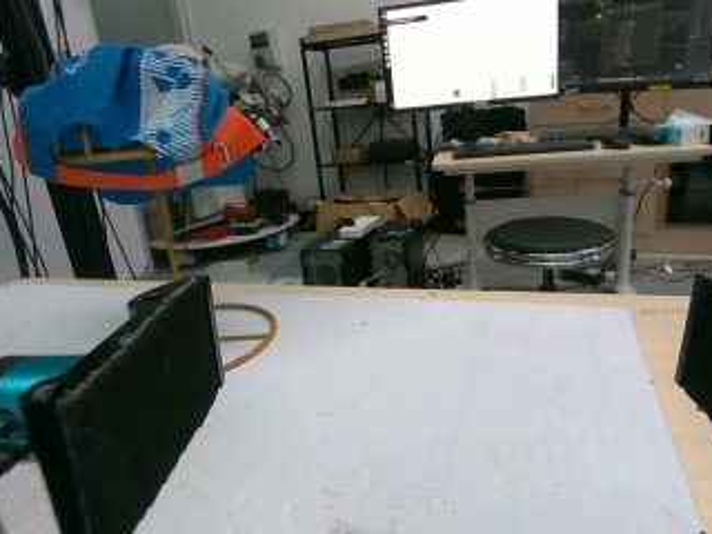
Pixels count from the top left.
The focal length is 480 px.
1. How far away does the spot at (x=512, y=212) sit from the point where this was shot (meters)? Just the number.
1.895
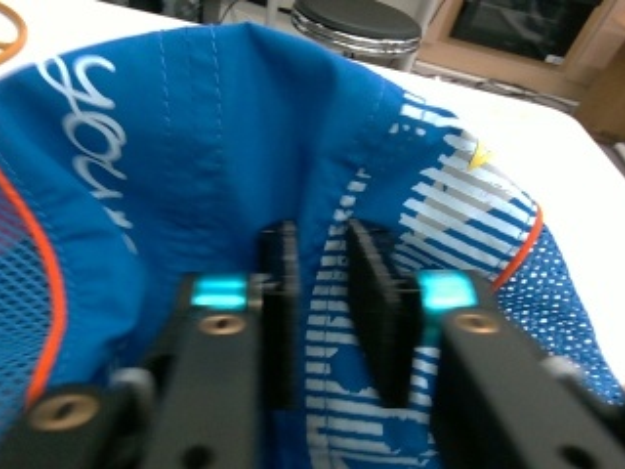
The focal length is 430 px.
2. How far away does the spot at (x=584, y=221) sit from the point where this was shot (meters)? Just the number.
0.274
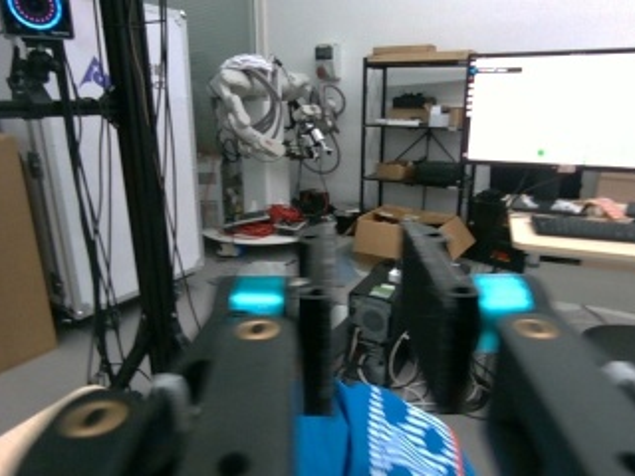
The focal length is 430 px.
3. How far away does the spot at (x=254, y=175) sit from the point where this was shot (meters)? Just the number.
3.026
